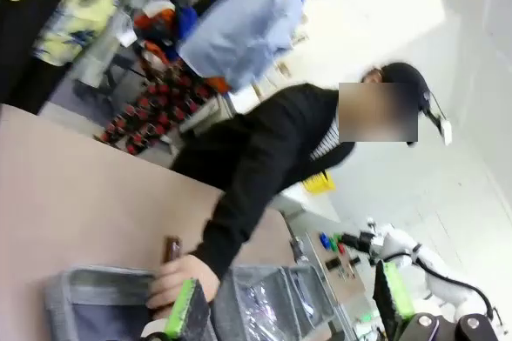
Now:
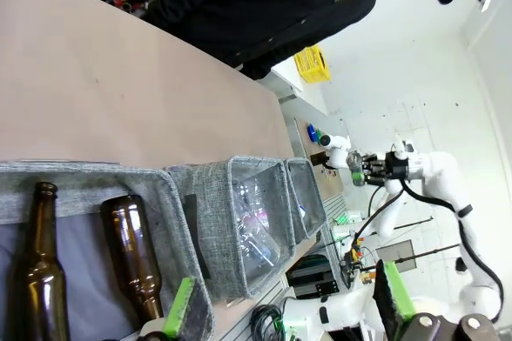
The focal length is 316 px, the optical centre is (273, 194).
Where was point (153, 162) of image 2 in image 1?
hidden
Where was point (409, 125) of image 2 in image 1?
[418, 214]
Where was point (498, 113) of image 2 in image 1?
[498, 180]
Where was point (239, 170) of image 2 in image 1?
[245, 276]
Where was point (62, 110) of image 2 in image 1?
[115, 237]
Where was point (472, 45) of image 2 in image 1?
[461, 123]
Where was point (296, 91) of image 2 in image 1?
[304, 206]
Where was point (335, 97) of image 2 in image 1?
[345, 204]
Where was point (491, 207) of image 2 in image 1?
[511, 271]
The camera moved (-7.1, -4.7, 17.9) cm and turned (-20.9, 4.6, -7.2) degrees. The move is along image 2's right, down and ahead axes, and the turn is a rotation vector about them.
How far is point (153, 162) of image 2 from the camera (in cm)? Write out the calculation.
Same point in image 1: hidden, so can't triangulate
Depth by eye ≈ 47.1 cm
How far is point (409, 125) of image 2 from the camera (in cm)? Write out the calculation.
Same point in image 1: (418, 214)
Lens distortion: too large to triangulate
Depth by eye ≈ 323.7 cm
